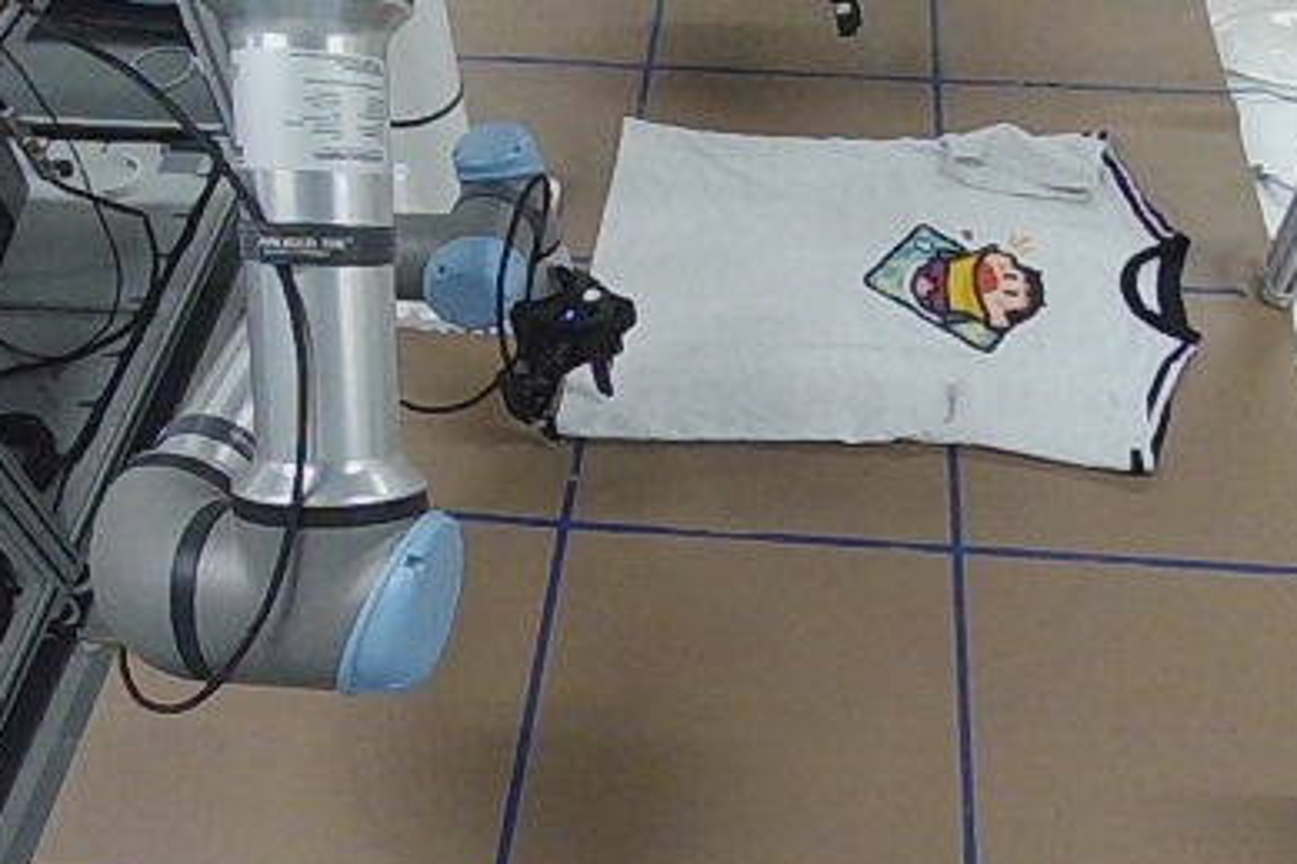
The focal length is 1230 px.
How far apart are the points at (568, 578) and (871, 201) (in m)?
0.656
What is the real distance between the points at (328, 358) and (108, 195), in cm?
232.0
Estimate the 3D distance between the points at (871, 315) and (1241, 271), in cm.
44.8
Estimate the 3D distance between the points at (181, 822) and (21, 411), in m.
1.562
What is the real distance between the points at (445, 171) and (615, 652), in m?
0.574
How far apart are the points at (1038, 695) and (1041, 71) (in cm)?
100.1
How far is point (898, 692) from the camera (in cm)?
114.5
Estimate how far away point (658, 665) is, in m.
1.158
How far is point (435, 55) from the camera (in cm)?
124.0
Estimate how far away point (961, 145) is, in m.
1.589
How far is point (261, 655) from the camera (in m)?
0.738
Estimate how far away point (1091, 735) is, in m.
1.120
